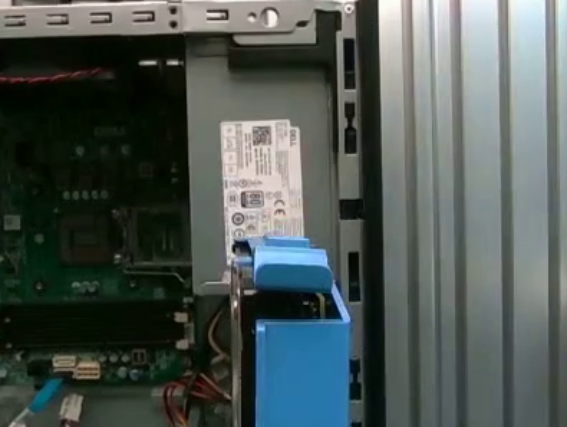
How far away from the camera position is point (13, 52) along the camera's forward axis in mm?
289

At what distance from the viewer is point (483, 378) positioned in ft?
1.595

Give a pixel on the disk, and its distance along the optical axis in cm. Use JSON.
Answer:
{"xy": [294, 357], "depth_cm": 11.6}

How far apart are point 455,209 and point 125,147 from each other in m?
0.273

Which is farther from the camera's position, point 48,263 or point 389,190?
point 389,190

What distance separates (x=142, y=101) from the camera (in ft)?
1.417

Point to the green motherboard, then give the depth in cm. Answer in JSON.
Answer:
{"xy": [69, 227], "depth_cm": 43.3}

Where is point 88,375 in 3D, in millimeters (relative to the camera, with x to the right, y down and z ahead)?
(-152, 126, 429)

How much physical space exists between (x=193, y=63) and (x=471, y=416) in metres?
0.373

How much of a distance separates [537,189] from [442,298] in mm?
120

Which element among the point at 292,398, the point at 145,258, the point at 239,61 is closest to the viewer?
the point at 292,398

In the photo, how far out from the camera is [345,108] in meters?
0.301

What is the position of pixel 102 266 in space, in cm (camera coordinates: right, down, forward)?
(-14.3, 4.2, 43.7)

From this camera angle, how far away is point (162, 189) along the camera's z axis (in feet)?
1.421

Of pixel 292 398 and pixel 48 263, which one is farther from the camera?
pixel 48 263

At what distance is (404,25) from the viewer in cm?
47.5

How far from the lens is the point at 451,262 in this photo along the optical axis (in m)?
0.482

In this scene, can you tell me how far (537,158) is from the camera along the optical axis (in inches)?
19.16

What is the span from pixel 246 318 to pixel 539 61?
0.450m
